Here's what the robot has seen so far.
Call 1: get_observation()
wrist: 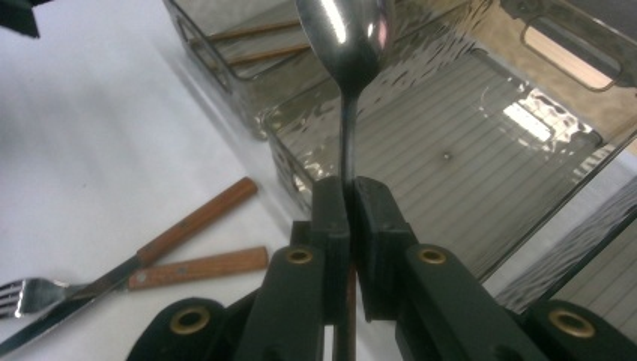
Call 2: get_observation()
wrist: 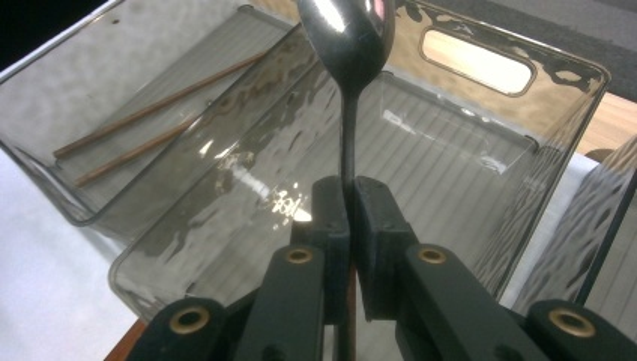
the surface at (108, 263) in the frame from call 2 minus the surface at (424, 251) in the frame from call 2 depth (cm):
17
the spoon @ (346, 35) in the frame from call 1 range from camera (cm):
9
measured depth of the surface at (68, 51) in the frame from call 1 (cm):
34
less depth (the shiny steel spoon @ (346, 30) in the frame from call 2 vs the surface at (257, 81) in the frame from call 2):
shiny steel spoon @ (346, 30) in the frame from call 2
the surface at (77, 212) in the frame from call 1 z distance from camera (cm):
26
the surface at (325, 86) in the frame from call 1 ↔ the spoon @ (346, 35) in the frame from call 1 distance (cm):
15
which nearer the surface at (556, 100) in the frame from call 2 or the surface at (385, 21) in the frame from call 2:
surface at (385, 21) in the frame from call 2
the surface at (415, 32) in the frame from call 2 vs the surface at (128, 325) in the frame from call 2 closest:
surface at (128, 325) in the frame from call 2
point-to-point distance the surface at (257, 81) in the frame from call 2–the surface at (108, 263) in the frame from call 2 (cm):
18
